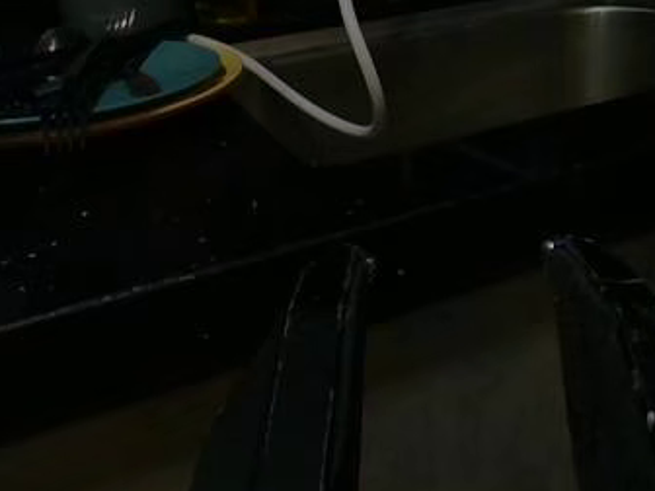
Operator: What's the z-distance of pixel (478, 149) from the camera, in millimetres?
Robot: 411 millimetres
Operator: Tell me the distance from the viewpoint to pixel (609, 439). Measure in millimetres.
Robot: 82 millimetres
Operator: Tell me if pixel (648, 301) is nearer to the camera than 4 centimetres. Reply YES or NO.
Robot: NO
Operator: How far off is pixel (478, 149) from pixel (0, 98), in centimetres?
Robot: 28.2 centimetres
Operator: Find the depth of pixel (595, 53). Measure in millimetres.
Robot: 876 millimetres
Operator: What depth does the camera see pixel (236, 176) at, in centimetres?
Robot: 41.0 centimetres
